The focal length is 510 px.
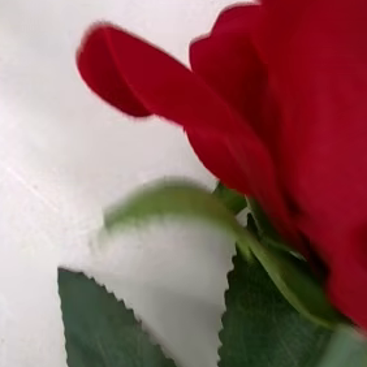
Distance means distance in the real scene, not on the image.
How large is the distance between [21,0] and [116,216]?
47 millimetres

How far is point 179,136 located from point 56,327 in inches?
1.96

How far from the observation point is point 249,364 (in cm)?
9.5

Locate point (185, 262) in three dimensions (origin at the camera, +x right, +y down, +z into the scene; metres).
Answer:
(0.000, 0.017, 0.106)

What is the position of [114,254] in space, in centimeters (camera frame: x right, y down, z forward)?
(-1.4, 1.5, 10.8)

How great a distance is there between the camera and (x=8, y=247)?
112mm

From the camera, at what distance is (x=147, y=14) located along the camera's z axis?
10.4 centimetres

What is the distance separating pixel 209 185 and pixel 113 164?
0.81 inches

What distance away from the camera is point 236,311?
98mm

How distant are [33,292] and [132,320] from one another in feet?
0.078

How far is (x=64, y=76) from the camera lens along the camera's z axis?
10.8cm

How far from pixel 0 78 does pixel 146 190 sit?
1.49 inches

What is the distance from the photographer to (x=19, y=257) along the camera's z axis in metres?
0.111

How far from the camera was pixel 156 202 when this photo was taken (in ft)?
0.344

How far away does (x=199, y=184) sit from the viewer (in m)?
0.100

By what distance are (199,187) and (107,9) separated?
0.130 feet

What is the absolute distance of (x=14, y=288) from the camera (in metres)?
0.112

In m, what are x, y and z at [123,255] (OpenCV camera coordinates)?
(-0.013, 0.015, 0.108)
